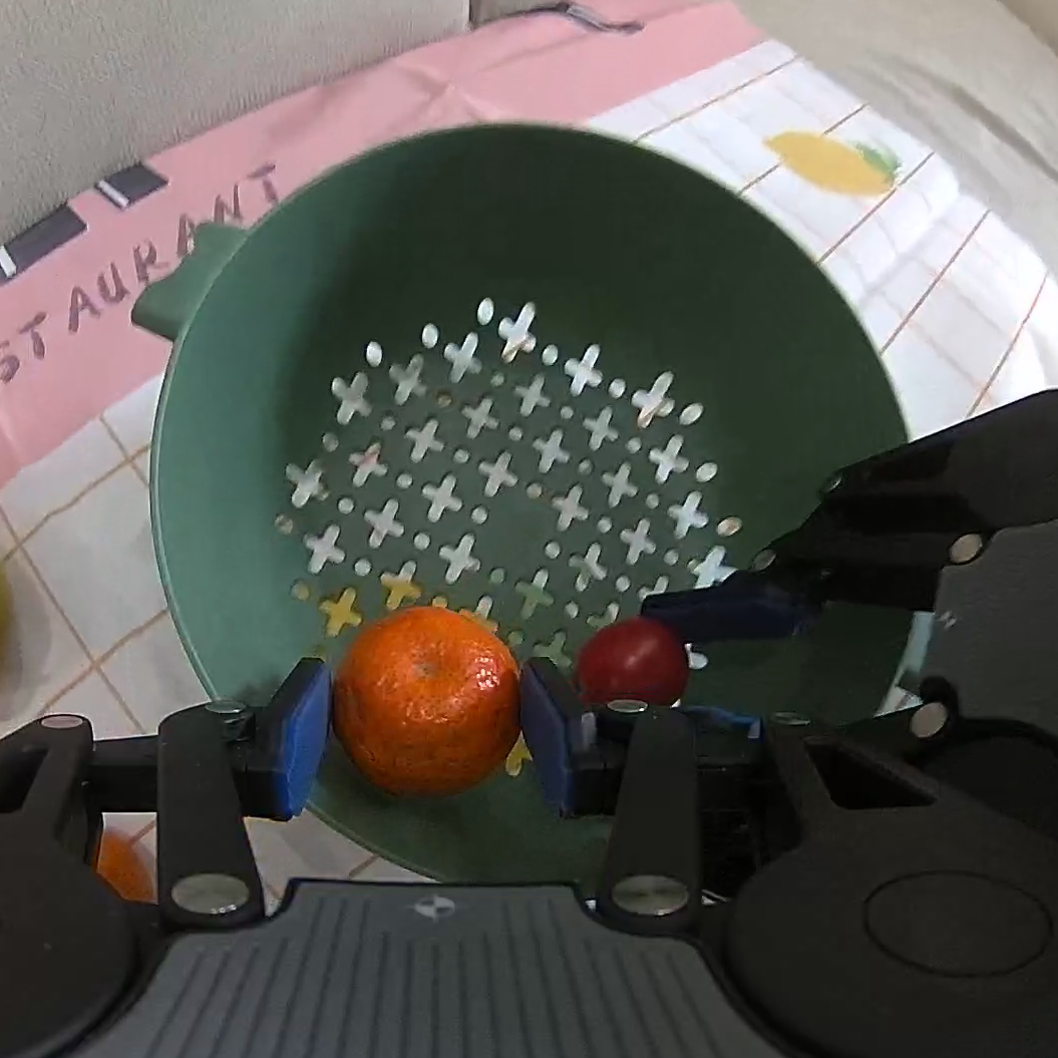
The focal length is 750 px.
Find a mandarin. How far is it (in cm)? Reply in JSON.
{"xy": [427, 699], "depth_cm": 14.1}
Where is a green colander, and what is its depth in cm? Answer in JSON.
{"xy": [781, 251], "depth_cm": 19.9}
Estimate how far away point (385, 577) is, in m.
0.235
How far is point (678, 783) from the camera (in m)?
0.082
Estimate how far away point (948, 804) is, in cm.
6.5
